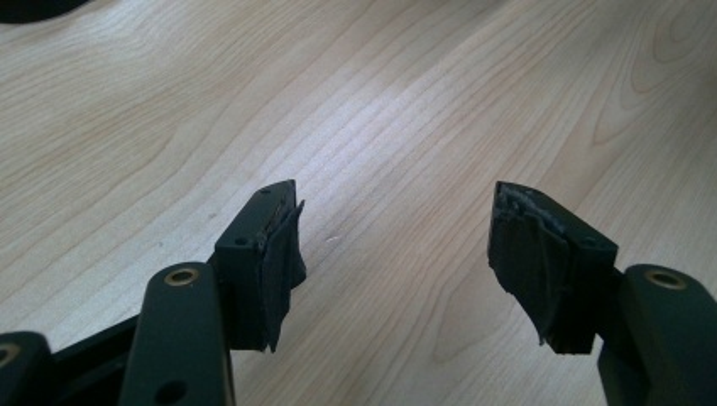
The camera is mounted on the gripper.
Q1. Determine the distance from the surface at x=222, y=43 to the surface at x=0, y=203.
a) 100 mm
b) 156 mm
c) 64 mm
d) 245 mm
A1. a)

Q2. Is the surface at x=684, y=114 farther from the camera than the surface at x=658, y=234?
a) No
b) Yes
A2. b)

Q3. Is the surface at x=78, y=252 less than 300 mm away from where the picture was taken?
a) No
b) Yes
A3. b)

Q4. Give the 3D distance separating the surface at x=78, y=252 and the surface at x=684, y=114.
a) 281 mm
b) 563 mm
A4. a)

Q5. distance from camera to the surface at x=572, y=293?
a) 73 mm
b) 41 mm
c) 130 mm
A5. a)

Q6. Any idea how far the surface at x=572, y=293 is from the surface at x=658, y=234?
a) 131 mm
b) 40 mm
c) 72 mm
A6. a)

Q7. Compare the depth of the surface at x=565, y=139 and the surface at x=0, y=203; which is closer to the camera?
a) the surface at x=0, y=203
b) the surface at x=565, y=139
A7. a)

